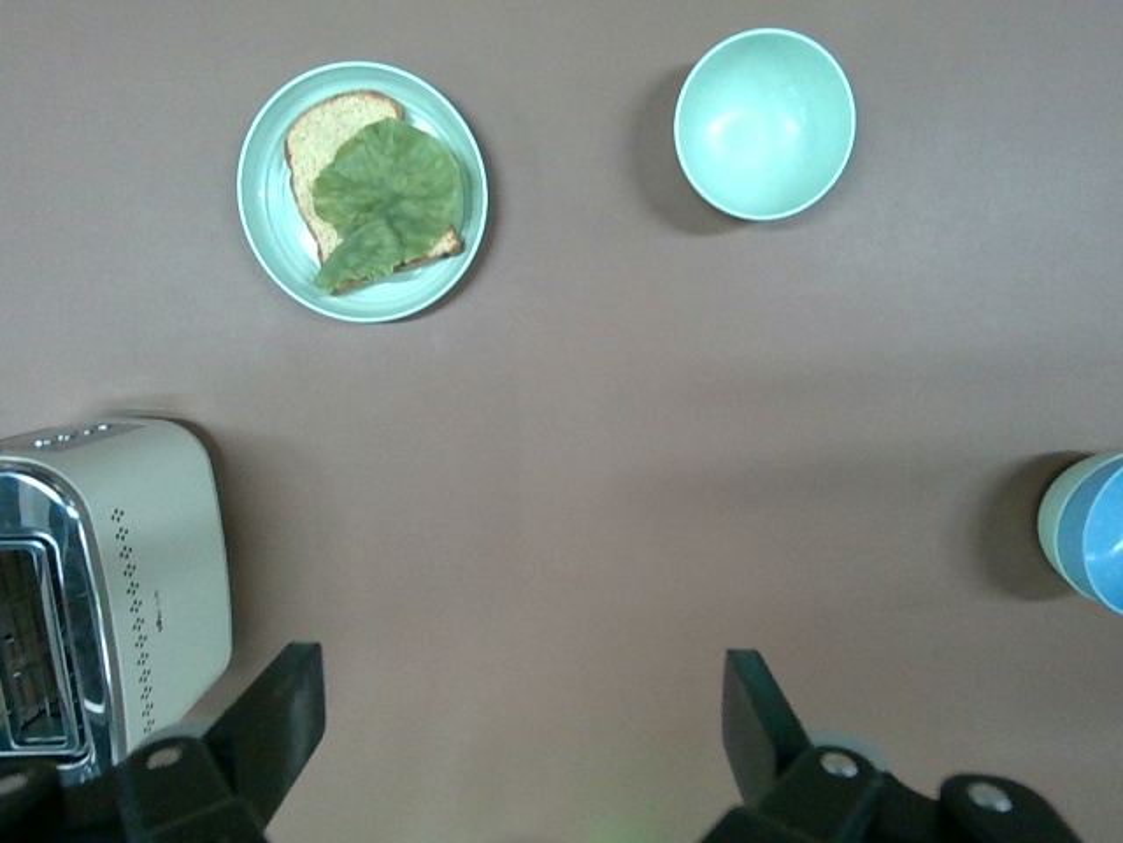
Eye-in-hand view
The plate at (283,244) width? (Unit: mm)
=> 200 millimeters
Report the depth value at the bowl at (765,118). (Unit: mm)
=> 544 millimeters
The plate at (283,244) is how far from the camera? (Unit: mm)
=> 559 millimeters
